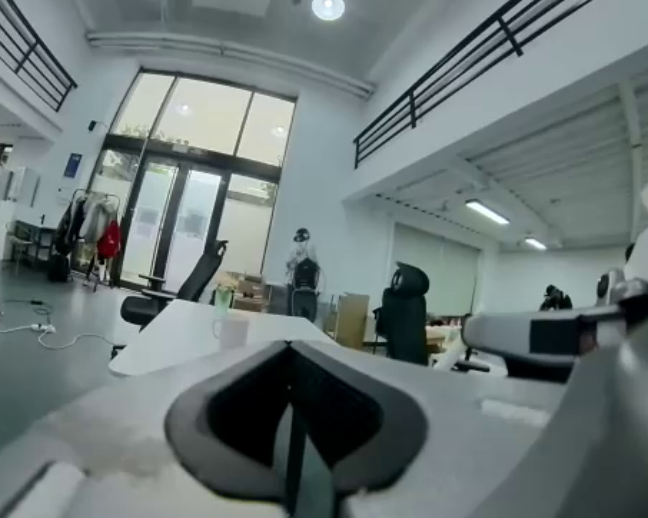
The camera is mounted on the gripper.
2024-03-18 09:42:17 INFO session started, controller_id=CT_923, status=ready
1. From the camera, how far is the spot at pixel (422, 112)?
230 centimetres
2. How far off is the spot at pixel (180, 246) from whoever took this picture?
307 centimetres
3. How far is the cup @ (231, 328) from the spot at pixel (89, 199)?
374 centimetres
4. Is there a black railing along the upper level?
Yes, a black railing runs along the upper level.
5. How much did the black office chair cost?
Can't tell from the photo.
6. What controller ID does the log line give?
CT_923
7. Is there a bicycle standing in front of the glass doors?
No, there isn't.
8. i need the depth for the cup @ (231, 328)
65 centimetres
